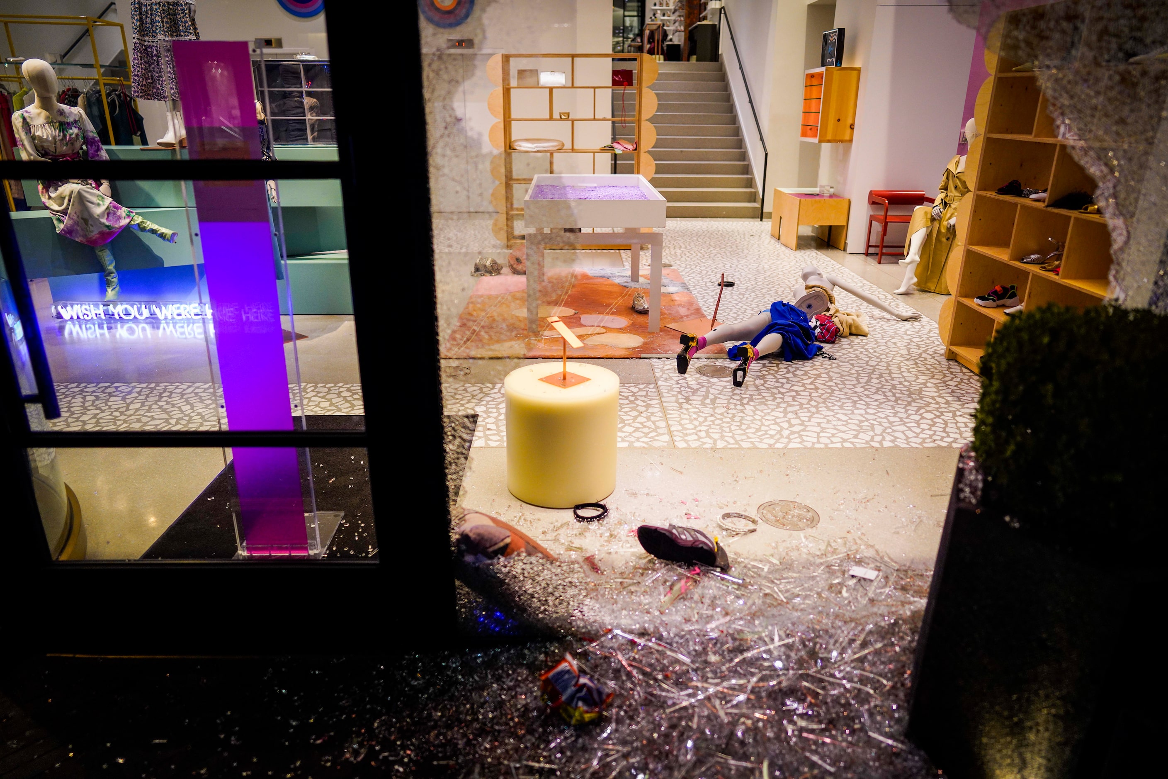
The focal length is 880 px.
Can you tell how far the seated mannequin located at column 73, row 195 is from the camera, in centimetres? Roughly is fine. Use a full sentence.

Along the camera's viewing axis, the seated mannequin located at column 73, row 195 is 462 centimetres out.

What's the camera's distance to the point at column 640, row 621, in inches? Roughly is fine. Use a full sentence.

The distance between the lens and the point at column 640, row 621 is 96 inches.

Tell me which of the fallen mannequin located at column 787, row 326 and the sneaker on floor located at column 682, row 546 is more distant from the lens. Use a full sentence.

Of the pair the fallen mannequin located at column 787, row 326 and the sneaker on floor located at column 682, row 546, the one farther out is the fallen mannequin.

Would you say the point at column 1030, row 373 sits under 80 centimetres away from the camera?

no

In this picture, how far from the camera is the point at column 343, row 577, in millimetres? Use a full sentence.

In this image, the depth of the point at column 343, row 577 is roughly 2308 millimetres.

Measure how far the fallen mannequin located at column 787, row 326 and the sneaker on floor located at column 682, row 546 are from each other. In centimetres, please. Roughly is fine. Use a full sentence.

From the fallen mannequin located at column 787, row 326 to the sneaker on floor located at column 682, row 546 it is 241 centimetres.

